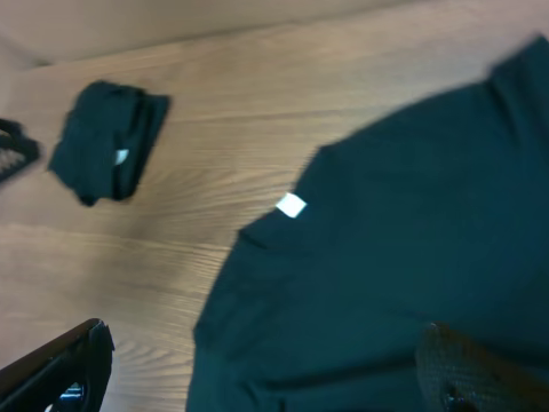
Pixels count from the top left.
Give me the depth of the spot at (x=231, y=278).
(A) 196.7 cm
(B) 376.4 cm
(C) 102.8 cm
(D) 53.7 cm
D
Estimate how far from the lens the spot at (x=53, y=259) is.
(A) 307.5 cm
(B) 69.0 cm
(C) 145.7 cm
(D) 649.0 cm
B
Determine the distance from the spot at (x=138, y=173) to the spot at (x=53, y=259).
(A) 11.8 cm
(B) 24.5 cm
(C) 50.6 cm
B
distance from camera to the spot at (x=138, y=173)?
(A) 126.5 cm
(B) 64.9 cm
B
Which one's further back, the spot at (x=271, y=220) or the spot at (x=46, y=169)?
(A) the spot at (x=271, y=220)
(B) the spot at (x=46, y=169)
B
Estimate the real-world distance between the spot at (x=46, y=169) and the spot at (x=271, y=220).
(A) 53.3 cm
(B) 26.3 cm
A
